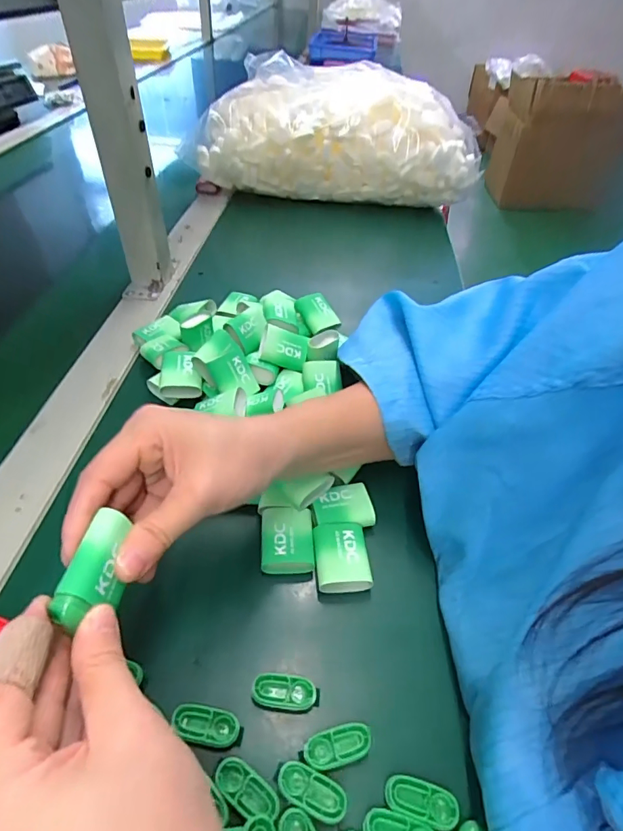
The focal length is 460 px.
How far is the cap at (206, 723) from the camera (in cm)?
23.7
